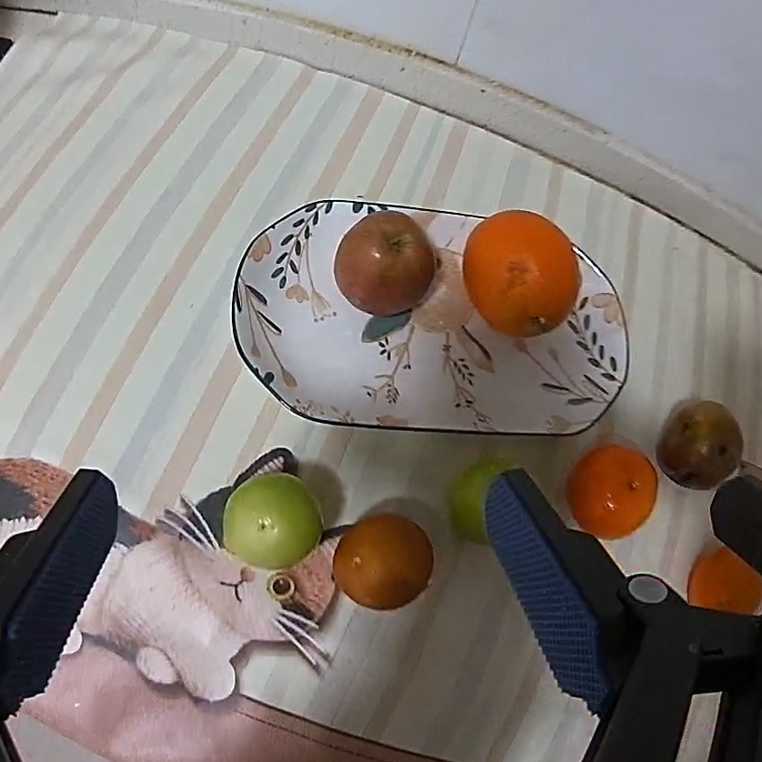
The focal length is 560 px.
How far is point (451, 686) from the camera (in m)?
0.28
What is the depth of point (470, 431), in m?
0.32
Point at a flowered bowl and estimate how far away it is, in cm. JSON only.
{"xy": [433, 367], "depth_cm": 35.8}
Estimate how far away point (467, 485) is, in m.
0.30
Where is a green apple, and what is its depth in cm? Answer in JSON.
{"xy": [272, 516], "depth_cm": 26.9}
